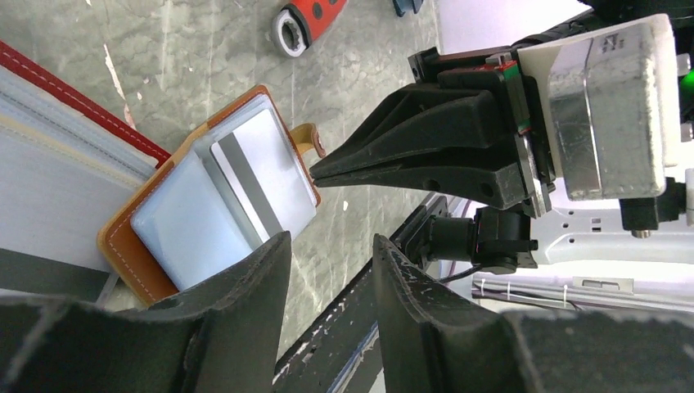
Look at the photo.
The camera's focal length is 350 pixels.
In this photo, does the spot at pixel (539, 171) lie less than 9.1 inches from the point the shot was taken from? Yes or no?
Yes
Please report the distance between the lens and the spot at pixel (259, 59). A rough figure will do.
25 centimetres
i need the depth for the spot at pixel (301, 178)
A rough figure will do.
26 centimetres
